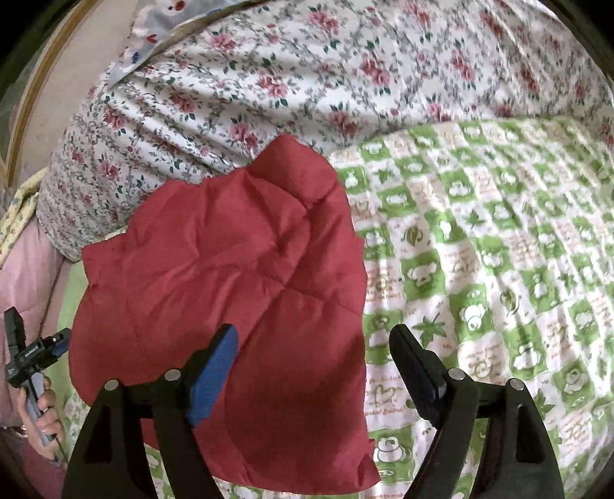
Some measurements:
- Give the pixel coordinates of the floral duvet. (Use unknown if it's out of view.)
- [307, 69]
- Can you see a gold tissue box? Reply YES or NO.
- NO.
